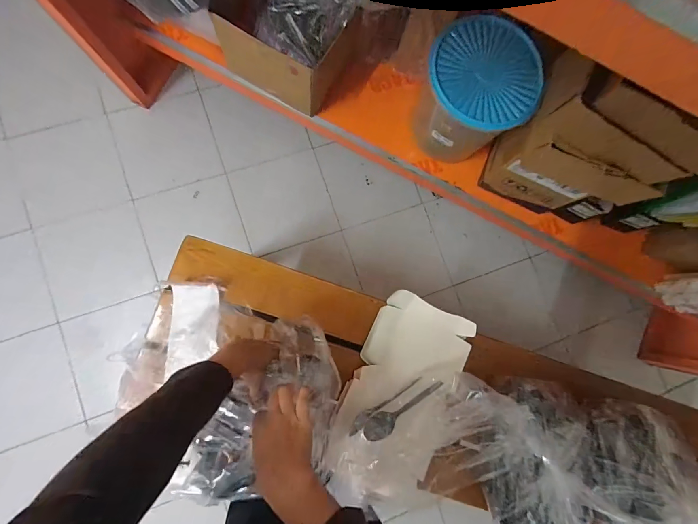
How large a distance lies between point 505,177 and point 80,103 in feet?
4.455

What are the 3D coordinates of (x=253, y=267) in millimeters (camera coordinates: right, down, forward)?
(-176, 10, 588)

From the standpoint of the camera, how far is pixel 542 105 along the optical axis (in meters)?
0.708

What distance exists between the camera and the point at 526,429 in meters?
0.486

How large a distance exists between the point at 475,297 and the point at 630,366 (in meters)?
0.669

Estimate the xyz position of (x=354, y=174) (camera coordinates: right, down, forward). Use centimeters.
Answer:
(2.0, -30.9, 113.4)

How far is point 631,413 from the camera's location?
0.539 metres

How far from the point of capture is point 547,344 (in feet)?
3.764

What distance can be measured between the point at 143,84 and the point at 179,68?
125 mm

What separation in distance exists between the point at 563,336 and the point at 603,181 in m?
0.628

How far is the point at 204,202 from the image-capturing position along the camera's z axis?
1063mm

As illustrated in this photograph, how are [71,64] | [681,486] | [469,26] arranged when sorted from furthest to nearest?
[71,64] → [469,26] → [681,486]

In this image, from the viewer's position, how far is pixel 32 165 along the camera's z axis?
3.475ft

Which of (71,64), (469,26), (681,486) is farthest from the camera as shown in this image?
(71,64)

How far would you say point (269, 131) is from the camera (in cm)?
106.0

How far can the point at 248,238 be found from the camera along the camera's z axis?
1.057 m

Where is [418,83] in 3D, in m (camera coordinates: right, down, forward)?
(0.203, -0.522, 0.933)

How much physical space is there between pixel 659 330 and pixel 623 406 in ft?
2.489

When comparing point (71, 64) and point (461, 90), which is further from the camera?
point (71, 64)

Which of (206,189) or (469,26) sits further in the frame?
(206,189)

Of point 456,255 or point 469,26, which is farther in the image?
point 456,255

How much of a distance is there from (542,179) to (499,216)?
31.8 centimetres

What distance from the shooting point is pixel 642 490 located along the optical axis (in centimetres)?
48.9
